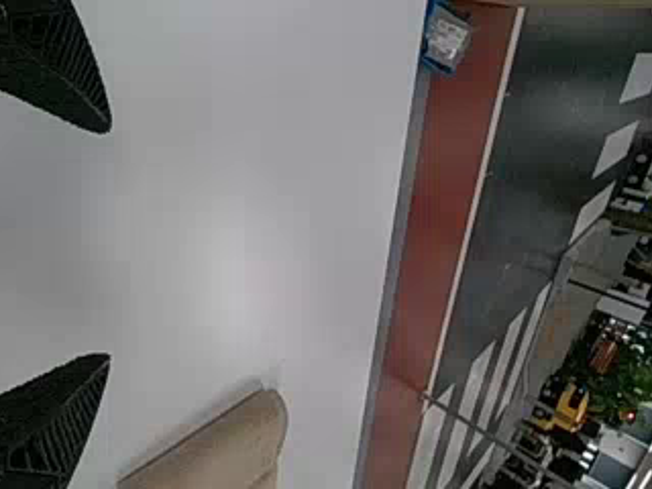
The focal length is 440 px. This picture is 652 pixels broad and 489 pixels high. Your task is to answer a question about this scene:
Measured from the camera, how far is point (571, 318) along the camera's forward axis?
8.33 metres

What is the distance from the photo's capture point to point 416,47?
45.9cm

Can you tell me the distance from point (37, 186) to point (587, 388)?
11423mm

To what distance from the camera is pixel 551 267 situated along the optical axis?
232.07 inches

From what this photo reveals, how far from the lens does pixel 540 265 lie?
5.35 meters

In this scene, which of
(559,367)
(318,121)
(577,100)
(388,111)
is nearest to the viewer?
(318,121)

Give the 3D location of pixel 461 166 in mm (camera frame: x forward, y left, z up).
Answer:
(2674, -788, 463)

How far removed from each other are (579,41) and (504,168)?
1.31 metres

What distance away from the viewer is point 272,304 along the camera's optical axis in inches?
16.98

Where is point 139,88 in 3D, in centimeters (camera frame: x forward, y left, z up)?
(26.0, 11.5, 9.6)

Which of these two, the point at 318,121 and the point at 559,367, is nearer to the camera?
the point at 318,121

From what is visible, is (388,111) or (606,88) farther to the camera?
(606,88)

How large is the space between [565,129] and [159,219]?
14.882 feet

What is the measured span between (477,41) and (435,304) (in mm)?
1665

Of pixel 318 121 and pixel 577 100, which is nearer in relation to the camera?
pixel 318 121

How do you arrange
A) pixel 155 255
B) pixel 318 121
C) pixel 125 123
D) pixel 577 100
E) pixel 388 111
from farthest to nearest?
1. pixel 577 100
2. pixel 388 111
3. pixel 318 121
4. pixel 155 255
5. pixel 125 123

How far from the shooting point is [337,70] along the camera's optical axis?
0.39m

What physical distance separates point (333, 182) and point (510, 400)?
24.280ft

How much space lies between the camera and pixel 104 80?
243mm

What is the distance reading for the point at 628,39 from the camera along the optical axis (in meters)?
4.76

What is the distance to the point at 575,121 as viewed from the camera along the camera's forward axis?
4286mm

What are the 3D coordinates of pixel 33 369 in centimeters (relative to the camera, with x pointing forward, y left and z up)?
(26.7, 18.8, -8.1)

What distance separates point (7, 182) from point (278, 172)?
0.670ft
